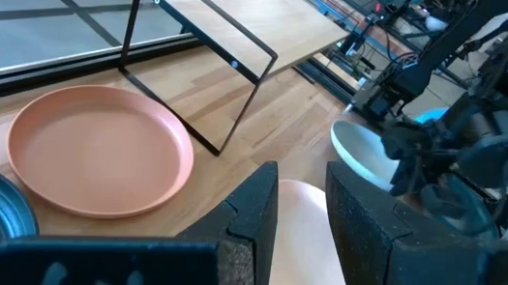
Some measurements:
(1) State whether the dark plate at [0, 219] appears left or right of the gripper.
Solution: For the dark plate at [0, 219], it's left.
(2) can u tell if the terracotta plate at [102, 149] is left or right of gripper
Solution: Left, I think.
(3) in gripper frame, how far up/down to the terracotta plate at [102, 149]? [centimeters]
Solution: Go 9.9 cm down.
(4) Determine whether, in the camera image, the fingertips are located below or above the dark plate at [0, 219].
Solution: The fingertips appear above the dark plate at [0, 219] in the camera image.
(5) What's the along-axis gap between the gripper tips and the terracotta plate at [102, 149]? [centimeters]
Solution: The terracotta plate at [102, 149] is 23.2 cm ahead.
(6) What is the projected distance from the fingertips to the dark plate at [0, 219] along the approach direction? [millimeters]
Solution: 114 mm along the approach axis.
